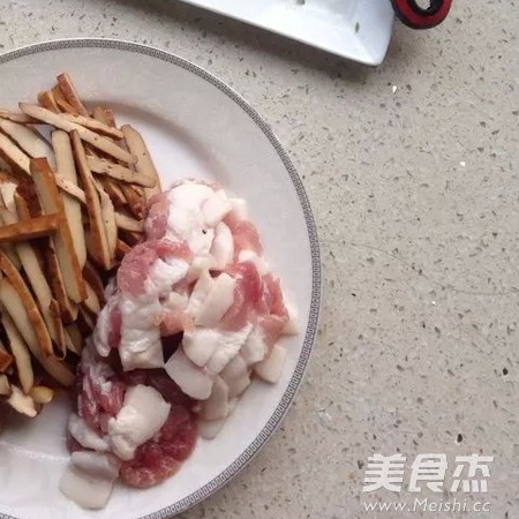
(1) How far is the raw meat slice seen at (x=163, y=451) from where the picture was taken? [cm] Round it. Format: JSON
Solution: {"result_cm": 68}
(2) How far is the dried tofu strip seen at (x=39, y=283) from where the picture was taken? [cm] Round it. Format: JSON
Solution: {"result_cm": 67}
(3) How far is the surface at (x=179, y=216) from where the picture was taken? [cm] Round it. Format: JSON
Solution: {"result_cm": 67}
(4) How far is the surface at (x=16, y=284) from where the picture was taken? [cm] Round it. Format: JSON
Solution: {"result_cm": 67}
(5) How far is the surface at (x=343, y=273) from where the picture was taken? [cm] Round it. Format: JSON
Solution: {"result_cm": 73}
